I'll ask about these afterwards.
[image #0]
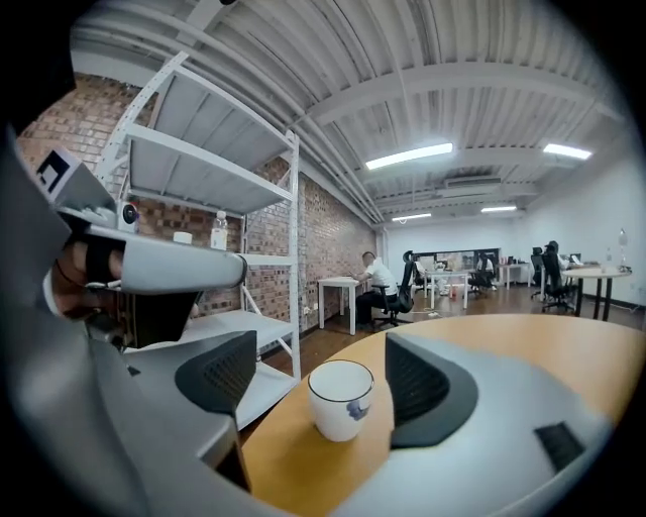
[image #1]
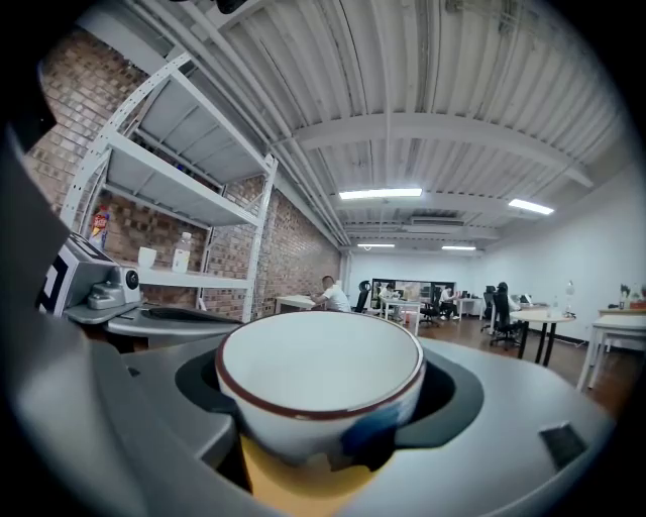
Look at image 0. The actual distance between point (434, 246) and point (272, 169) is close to 4.53 metres.
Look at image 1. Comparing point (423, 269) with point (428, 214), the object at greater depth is point (423, 269).
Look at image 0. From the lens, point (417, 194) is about 3.11 metres away.
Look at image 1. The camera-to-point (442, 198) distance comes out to 2.24 metres.
